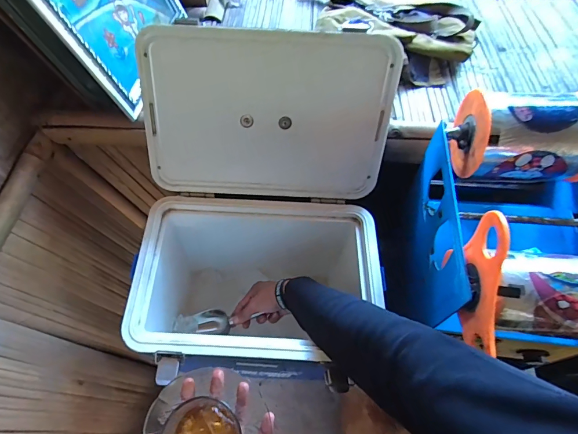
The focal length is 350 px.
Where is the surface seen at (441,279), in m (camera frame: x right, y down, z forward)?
(0.190, 0.079, 0.464)

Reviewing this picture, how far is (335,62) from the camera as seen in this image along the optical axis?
49.9cm

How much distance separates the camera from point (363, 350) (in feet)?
1.335

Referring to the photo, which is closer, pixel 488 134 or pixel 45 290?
pixel 488 134

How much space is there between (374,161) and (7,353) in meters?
0.660

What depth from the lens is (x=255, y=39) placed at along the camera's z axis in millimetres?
474

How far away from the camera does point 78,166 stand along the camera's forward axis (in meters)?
0.680

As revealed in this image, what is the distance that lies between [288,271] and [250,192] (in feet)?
0.842

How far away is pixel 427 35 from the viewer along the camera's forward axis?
0.684 m

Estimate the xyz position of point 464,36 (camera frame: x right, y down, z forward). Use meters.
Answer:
(0.328, -0.340, 0.696)

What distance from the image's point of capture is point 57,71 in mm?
533

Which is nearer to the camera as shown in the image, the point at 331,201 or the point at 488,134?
the point at 488,134

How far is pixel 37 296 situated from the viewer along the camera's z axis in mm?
589

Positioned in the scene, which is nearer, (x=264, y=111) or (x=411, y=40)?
(x=264, y=111)

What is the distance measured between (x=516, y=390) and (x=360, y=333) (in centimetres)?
16.6

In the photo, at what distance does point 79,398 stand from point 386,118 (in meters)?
0.740

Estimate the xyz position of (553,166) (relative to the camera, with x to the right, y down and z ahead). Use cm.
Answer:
(33.3, -6.3, 47.5)

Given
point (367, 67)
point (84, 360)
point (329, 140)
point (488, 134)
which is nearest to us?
point (488, 134)

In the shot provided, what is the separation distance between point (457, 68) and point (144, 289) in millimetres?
676

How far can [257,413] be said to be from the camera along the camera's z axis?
0.716 metres

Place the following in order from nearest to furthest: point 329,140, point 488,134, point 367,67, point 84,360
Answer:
1. point 488,134
2. point 367,67
3. point 329,140
4. point 84,360

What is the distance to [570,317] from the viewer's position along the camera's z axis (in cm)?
35.4

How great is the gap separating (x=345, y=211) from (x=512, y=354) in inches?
12.49
